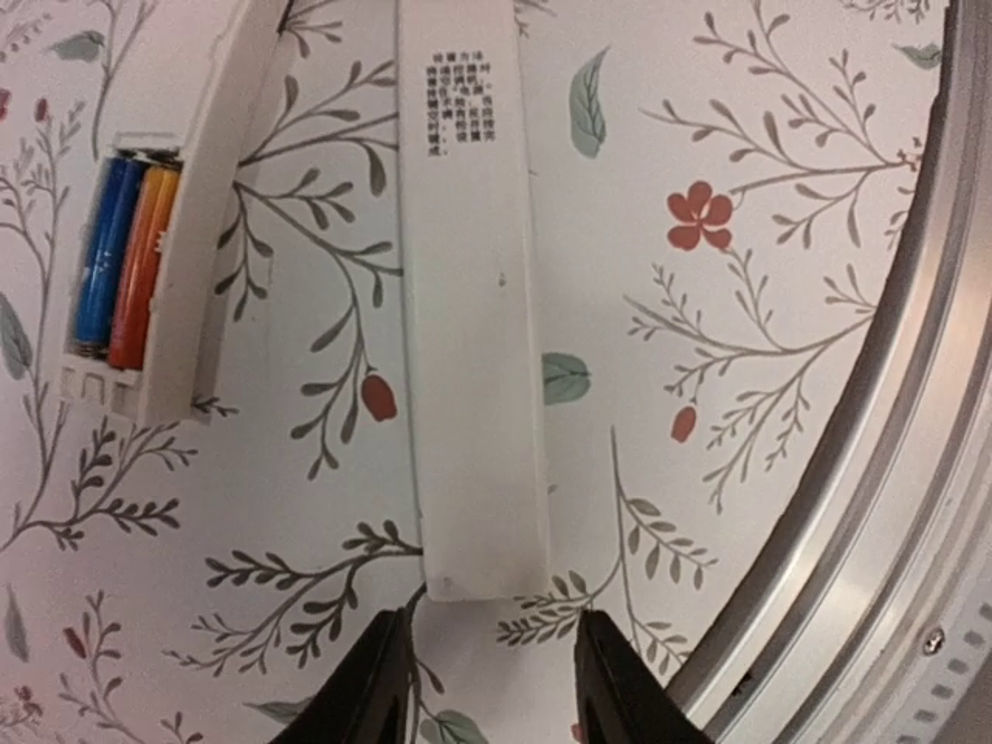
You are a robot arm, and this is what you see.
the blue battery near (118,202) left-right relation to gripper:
Left
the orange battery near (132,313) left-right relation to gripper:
Left
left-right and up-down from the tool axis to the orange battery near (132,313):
Left: 7 centimeters, up: 6 centimeters
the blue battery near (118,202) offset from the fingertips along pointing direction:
4 centimeters
